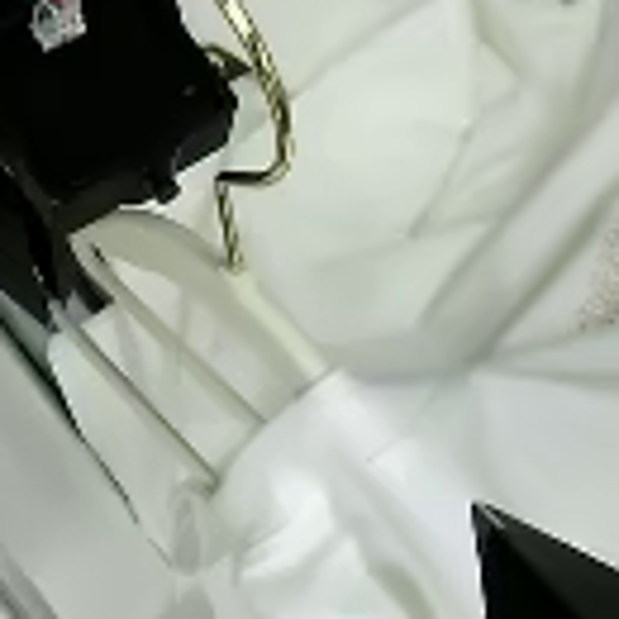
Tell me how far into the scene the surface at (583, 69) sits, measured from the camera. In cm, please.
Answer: 51.9 centimeters
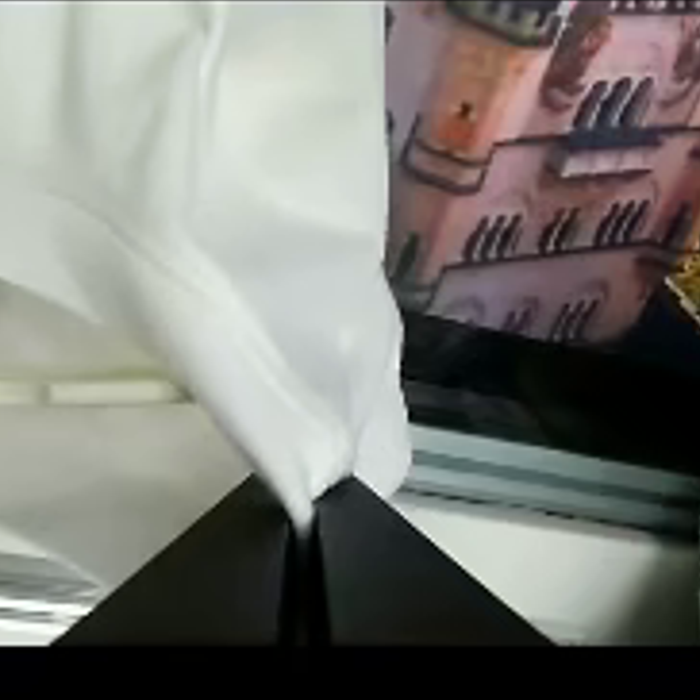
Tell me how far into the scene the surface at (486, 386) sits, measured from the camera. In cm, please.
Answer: 47.7 centimeters
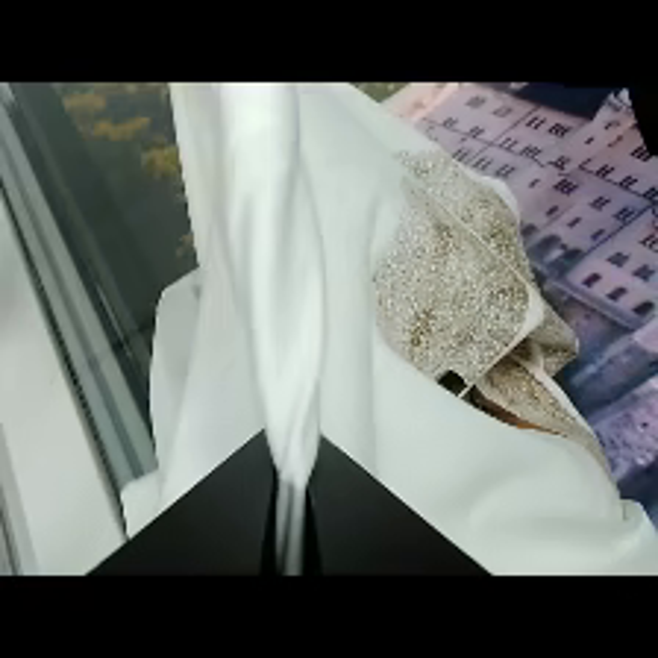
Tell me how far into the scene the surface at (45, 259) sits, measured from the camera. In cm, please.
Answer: 66.4 centimeters
